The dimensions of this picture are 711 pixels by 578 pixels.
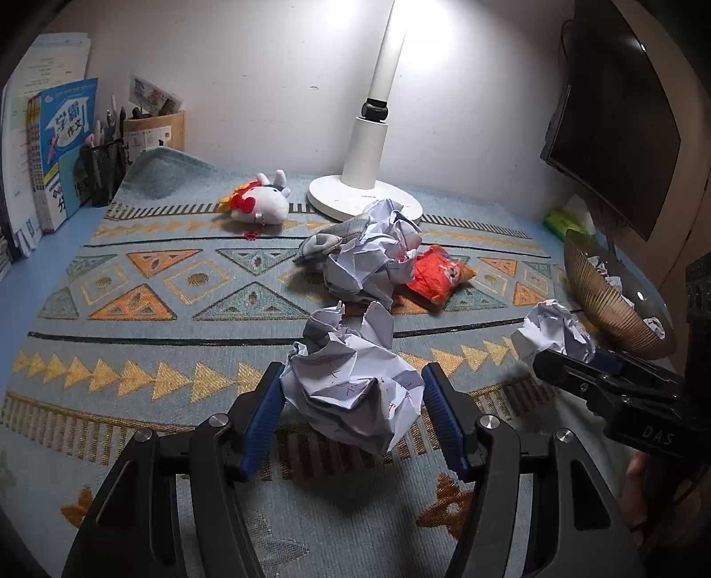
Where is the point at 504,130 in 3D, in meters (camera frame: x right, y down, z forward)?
(0.298, -0.327, 0.403)

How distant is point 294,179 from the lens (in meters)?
0.389

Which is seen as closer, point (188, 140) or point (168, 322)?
point (168, 322)

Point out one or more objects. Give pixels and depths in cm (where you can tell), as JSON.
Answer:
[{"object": "patterned rug", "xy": [187, 356], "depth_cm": 14.7}, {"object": "monitor", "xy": [613, 111]}, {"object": "checked cloth", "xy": [329, 240], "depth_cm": 19.7}, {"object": "crumpled white paper ball", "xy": [356, 391], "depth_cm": 9.6}, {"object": "white plush toy", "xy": [262, 205], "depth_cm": 24.7}]

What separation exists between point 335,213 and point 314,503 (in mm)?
279

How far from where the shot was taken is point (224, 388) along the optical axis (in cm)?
13.9

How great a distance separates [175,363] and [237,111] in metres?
0.358

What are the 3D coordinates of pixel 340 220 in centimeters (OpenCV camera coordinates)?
(-1.4, -8.9, 30.8)

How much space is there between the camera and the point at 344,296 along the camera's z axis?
208 millimetres

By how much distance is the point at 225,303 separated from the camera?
7.31 inches

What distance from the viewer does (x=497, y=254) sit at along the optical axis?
344mm

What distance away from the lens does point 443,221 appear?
383 millimetres

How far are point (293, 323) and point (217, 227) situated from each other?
15.4 centimetres

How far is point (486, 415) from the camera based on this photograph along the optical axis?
0.074 m

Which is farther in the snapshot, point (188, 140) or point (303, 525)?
point (188, 140)

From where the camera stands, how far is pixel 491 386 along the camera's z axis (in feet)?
0.575

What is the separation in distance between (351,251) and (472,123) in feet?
1.344

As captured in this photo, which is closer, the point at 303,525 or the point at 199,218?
the point at 303,525
